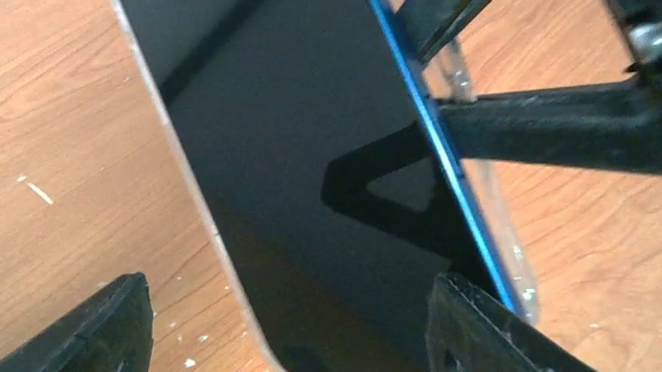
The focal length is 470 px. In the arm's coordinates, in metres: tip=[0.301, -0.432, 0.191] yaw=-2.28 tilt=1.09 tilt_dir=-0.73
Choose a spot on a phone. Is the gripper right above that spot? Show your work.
Phone: pixel (320, 165)
Spot straight below the gripper: (283, 351)
Offset right in the image ~ 0.007 m
Offset up in the image ~ 0.031 m
Image right, in the arm's axes = (cos(yaw), sin(yaw)) = (cos(-2.28), sin(-2.28)) = (-0.651, -0.759)
Image up, in the arm's axes = (-sin(yaw), cos(yaw)) = (0.759, -0.651)
Move = offset right * image right + offset up * image up = 0.007 * (-0.651, -0.759) + 0.031 * (0.759, -0.651) = (0.019, -0.025) m
Goal = tip + move = (0.301, -0.432) + (0.019, -0.025) = (0.320, -0.457) m
Length of the move = sqrt(0.019**2 + (-0.025)**2) = 0.031 m
Lined up (within 0.02 m)? 0.031 >= 0.02, so no
